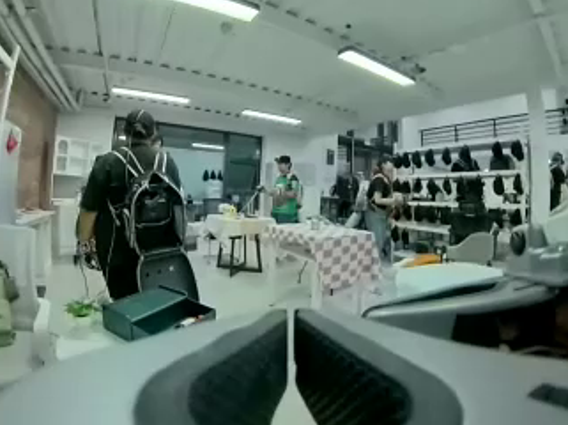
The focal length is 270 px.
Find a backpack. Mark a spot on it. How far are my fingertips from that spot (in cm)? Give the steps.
Where the fingertips would meet: pixel (305, 302), depth ≈ 11.0 cm
Backpack: pixel (151, 216), depth ≈ 132.9 cm
Forward = object depth - fingertip depth = 132.9 - 11.0 = 121.9 cm
Right of the fingertips ≈ -73.5 cm
Down from the fingertips ≈ 14.8 cm
Straight-line distance = sqrt(forward^2 + right^2 + down^2) = sqrt(121.9^2 + (-73.5)^2 + 14.8^2) = 143.1 cm
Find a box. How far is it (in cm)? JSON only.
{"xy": [142, 314], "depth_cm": 65.3}
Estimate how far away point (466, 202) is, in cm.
268.2
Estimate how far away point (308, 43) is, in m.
2.931
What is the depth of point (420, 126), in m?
4.763
